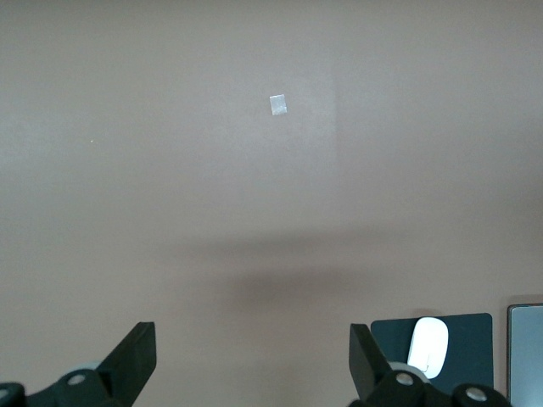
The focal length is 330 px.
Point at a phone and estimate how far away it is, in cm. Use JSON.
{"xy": [524, 317], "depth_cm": 54.5}
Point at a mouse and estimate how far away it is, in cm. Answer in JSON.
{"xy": [430, 332], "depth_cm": 54.9}
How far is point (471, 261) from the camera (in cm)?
54.7
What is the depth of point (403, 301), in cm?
56.3
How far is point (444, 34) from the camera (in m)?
0.502
